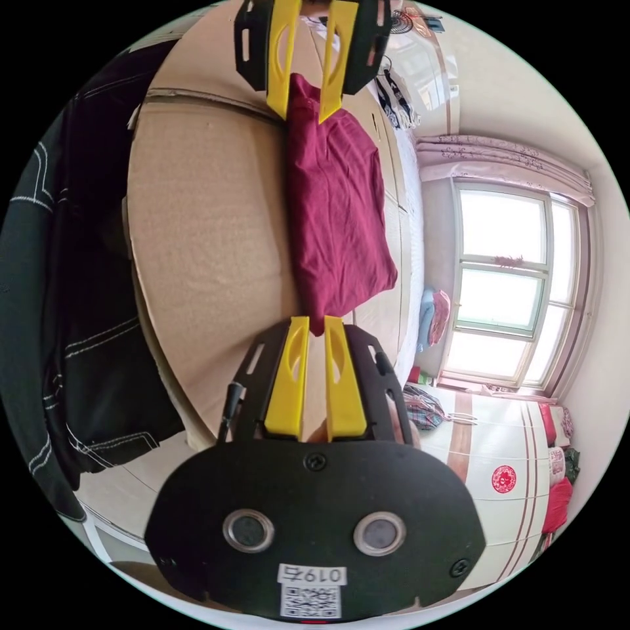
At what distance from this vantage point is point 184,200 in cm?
7.9

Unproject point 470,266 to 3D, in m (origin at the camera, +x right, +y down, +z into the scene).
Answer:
(1.815, -0.628, 1.646)

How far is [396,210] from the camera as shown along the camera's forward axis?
51.1 cm

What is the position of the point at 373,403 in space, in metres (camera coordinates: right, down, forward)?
(0.023, 0.033, 0.067)

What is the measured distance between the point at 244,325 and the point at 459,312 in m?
2.595

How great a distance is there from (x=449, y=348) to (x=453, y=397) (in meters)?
0.653

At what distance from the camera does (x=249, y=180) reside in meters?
0.110

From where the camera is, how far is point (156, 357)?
82mm

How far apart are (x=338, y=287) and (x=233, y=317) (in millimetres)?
121

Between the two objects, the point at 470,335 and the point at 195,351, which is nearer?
the point at 195,351

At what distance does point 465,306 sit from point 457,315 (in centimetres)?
17.9

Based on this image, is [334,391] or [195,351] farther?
[195,351]

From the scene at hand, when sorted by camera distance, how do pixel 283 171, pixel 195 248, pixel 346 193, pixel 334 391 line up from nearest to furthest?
pixel 334 391
pixel 195 248
pixel 283 171
pixel 346 193

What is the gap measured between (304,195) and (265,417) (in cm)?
15.8

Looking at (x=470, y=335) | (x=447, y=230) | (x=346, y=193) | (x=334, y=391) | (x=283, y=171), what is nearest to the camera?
(x=334, y=391)

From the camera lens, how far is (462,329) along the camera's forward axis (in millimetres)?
1924

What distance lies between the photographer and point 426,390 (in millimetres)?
1871

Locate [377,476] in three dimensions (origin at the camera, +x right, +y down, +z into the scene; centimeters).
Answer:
(1.8, 4.4, 3.9)

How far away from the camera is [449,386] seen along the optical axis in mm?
1999

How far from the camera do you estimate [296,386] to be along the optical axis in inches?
2.93

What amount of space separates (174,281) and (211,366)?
60mm

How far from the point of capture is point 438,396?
179.2 centimetres

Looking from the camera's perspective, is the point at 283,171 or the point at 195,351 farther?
the point at 283,171
